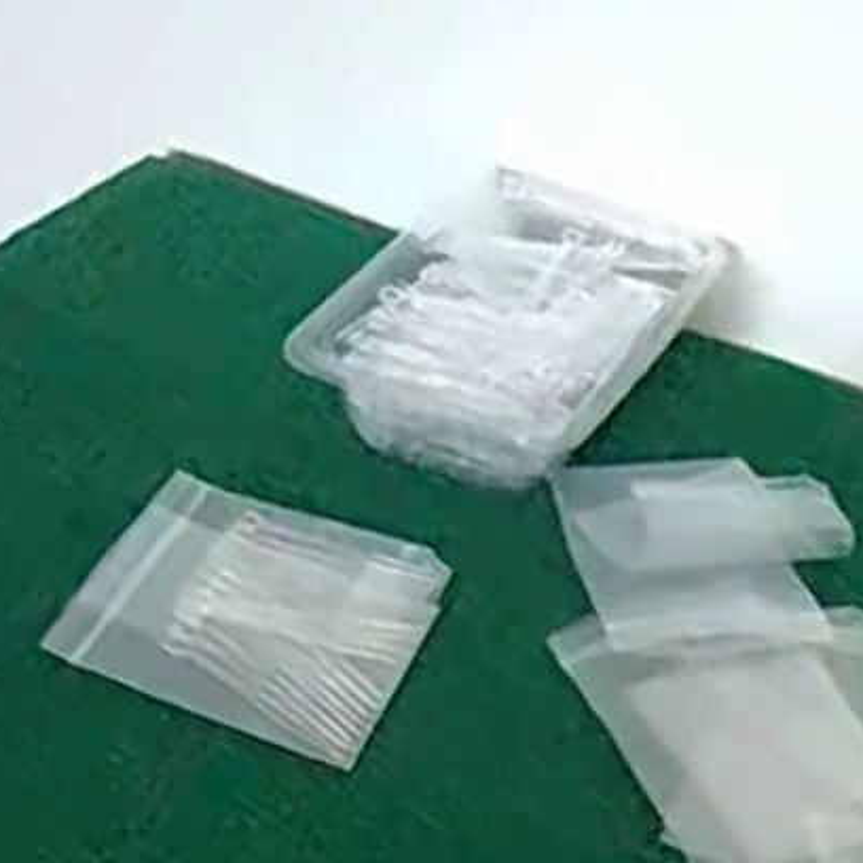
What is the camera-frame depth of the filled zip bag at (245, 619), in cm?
58.8
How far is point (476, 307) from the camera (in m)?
0.673
